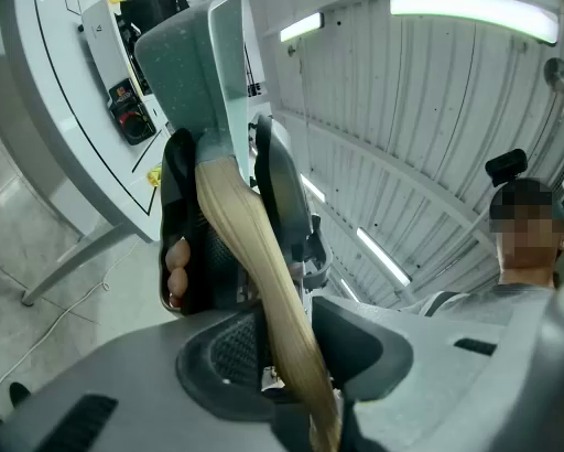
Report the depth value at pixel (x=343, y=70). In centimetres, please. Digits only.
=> 166.8
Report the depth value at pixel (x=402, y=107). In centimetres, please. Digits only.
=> 130.1
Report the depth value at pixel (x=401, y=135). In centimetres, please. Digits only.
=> 150.8
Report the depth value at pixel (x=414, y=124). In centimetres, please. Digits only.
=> 128.4
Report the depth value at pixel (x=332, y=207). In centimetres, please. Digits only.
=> 412.6
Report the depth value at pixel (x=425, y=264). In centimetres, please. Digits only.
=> 197.1
